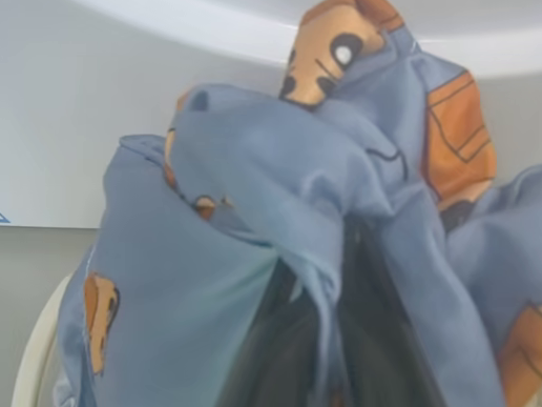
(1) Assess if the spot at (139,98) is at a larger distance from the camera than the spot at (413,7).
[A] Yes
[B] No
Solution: [A]
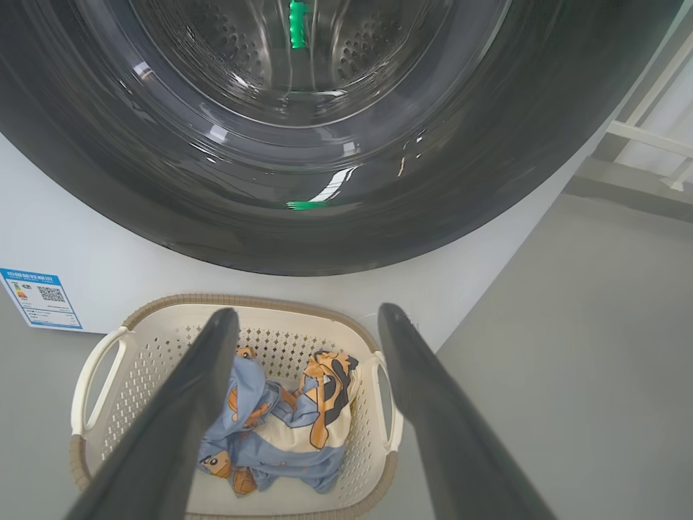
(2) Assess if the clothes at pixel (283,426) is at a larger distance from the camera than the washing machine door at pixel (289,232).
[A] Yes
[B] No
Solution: [A]
